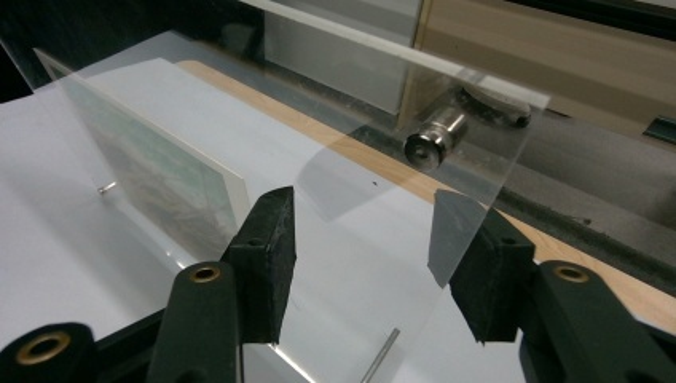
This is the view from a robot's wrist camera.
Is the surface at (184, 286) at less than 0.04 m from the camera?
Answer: no
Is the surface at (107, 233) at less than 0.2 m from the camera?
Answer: no
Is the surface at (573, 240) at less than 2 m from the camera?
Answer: yes
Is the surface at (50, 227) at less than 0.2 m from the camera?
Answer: no
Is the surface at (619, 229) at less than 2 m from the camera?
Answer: yes
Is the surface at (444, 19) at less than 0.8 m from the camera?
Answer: no
